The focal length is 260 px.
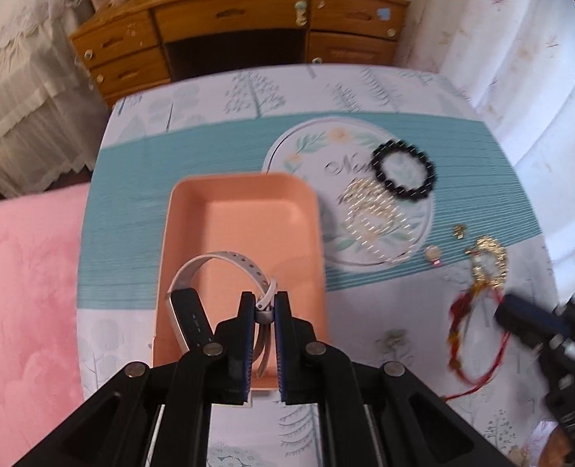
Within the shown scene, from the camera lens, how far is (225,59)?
73.6cm

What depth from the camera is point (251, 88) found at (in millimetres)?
340

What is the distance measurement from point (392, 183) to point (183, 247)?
229mm

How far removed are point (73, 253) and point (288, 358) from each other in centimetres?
48.2

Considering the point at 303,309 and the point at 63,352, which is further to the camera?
the point at 63,352

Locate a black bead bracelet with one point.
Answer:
[403, 168]

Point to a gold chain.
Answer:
(376,212)

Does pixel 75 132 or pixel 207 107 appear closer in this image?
pixel 207 107

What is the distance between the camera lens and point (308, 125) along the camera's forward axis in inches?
12.26

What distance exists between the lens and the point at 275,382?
171 mm

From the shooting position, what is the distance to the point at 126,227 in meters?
0.248

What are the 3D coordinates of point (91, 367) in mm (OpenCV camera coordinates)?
(-204, 146, 184)

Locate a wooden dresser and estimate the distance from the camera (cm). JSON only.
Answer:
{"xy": [238, 29], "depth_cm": 62.6}

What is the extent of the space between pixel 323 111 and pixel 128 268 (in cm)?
31.2

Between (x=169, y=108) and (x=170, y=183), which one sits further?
(x=169, y=108)

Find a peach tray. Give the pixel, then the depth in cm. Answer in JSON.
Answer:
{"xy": [243, 192], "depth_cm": 24.8}

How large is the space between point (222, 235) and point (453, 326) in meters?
0.262

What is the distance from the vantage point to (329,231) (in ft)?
0.834

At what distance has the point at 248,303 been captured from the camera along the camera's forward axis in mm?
109

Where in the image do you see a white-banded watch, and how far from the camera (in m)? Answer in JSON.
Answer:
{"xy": [206, 275], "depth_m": 0.231}

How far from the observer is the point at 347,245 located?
0.816 feet

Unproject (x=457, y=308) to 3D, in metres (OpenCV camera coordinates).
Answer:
(0.186, 0.081, 0.225)
